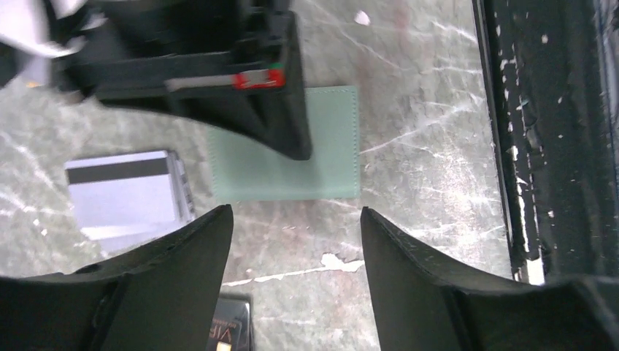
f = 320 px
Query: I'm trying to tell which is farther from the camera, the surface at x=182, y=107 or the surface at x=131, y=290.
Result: surface at x=182, y=107
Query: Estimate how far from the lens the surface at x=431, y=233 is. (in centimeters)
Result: 23.0
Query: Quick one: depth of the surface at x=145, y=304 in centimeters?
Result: 7.2
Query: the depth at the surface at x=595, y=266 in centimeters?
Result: 22.0
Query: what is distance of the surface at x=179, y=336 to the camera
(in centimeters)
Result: 9.2
